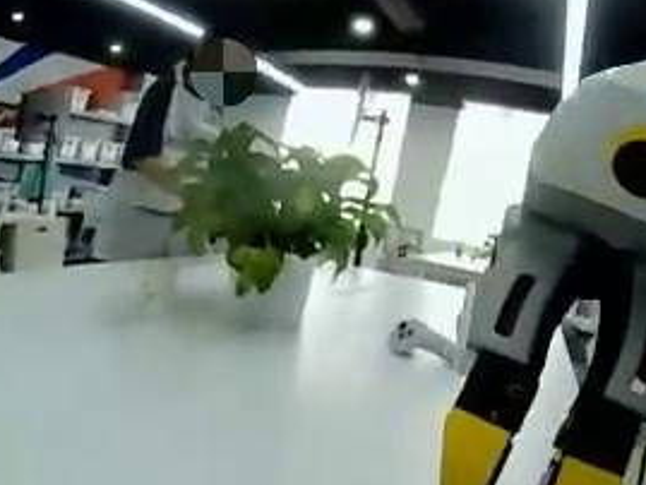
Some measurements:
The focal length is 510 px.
How much farther into the scene does point <181, 284> lie than point <109, 469> (inches)? No need to be exact.
My estimate is 32 in.

I need to know which is nearer the camera, point <123, 111> or point <332, 428>.
The closer one is point <332, 428>.

If you stretched a string from point <123, 111> straight to point <433, 51>, how long would it be (inches)? No need to be exact.
Roughly 131 in in a straight line.

Which of point <363, 325> or point <195, 356> is the shorter distance from the camera?
That would be point <195, 356>.

Need depth of point <433, 51> from the camera. (in inches) No need to be exact.
It's 192 in away.

Give an estimate of the distance between point <109, 469> and point <332, 428>. (in inches) No need to be exact.
Roughly 9 in.

